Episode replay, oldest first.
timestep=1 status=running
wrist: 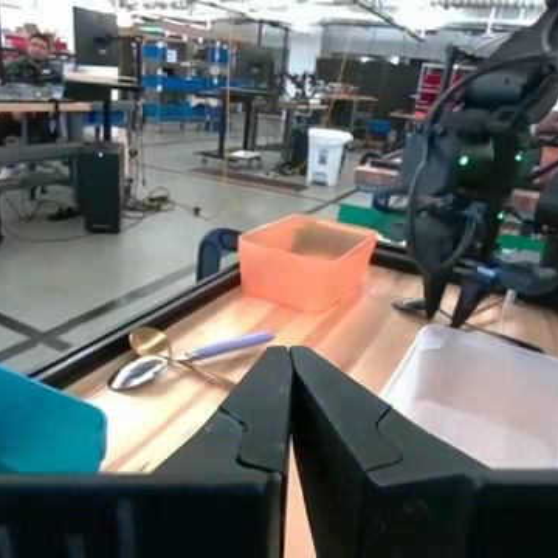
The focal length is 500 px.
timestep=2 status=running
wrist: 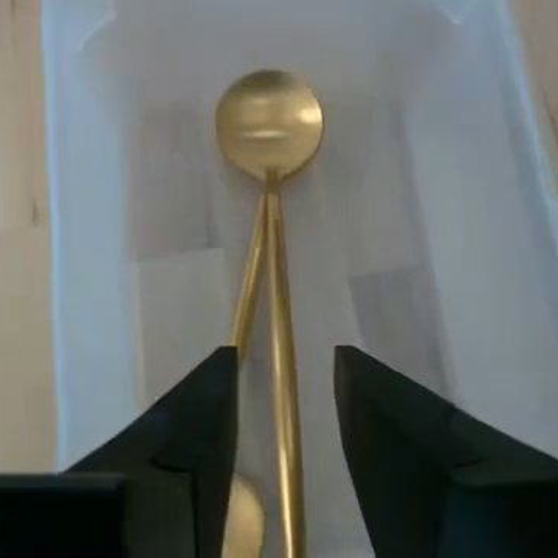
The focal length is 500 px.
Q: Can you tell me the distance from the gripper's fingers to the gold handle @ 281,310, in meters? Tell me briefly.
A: About 0.072 metres.
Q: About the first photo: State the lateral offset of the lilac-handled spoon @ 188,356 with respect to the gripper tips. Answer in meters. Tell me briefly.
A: 0.063 metres left, roughly.
